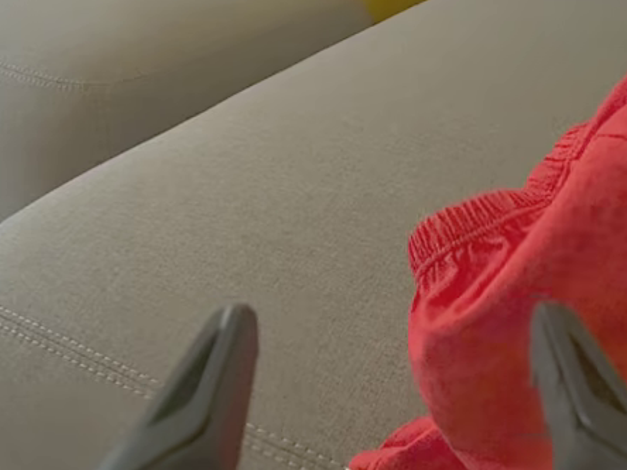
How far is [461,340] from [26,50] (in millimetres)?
702

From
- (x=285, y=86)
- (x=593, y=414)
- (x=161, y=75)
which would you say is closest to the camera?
(x=593, y=414)

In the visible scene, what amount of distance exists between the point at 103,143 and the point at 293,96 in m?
0.235

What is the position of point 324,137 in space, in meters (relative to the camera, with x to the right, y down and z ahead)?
(0.008, -0.075, 0.535)

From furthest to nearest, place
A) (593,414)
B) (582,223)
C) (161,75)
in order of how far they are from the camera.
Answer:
(161,75)
(582,223)
(593,414)

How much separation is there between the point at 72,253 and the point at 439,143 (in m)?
0.269

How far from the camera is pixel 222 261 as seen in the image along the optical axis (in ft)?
1.392

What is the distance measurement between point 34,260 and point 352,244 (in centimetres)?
19.8

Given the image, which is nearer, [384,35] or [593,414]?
[593,414]

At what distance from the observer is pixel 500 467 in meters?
0.213

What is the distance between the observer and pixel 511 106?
59.1 cm

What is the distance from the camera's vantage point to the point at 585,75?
0.662 metres

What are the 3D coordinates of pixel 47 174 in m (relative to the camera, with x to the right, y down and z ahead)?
(-0.277, -0.064, 0.765)

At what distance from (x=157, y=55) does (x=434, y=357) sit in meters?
0.637

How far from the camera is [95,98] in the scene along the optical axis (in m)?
0.729

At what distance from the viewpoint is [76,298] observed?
1.388 feet

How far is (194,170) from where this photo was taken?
1.664 feet

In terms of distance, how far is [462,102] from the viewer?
59.6 centimetres

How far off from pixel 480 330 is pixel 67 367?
27.7cm

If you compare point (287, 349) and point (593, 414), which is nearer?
point (593, 414)

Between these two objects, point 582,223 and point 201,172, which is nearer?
point 582,223

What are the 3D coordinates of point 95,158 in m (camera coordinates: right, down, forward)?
(-0.223, -0.079, 0.748)

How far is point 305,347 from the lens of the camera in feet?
1.217
